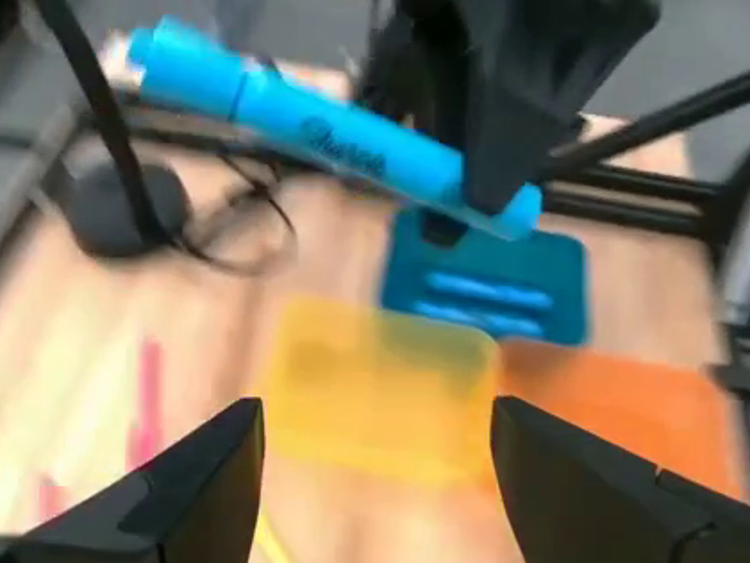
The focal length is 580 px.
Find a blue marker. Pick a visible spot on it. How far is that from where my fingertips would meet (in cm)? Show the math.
Where the fingertips would meet: pixel (383, 428), depth ≈ 11.0 cm
Blue marker: pixel (200, 79), depth ≈ 14.3 cm
Forward = object depth - fingertip depth = 14.3 - 11.0 = 3.3 cm
Right of the fingertips ≈ -4.2 cm
Down from the fingertips ≈ -8.1 cm
Distance = sqrt(forward^2 + right^2 + down^2) = sqrt(3.3^2 + (-4.2)^2 + (-8.1)^2) = 9.7 cm
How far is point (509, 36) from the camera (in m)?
0.164
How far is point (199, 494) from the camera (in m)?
0.068
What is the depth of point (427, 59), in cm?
20.7
